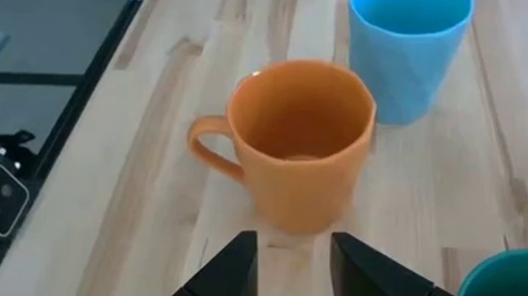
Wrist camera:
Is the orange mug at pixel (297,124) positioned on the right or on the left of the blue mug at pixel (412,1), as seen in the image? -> left
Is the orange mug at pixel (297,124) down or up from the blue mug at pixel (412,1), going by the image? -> down
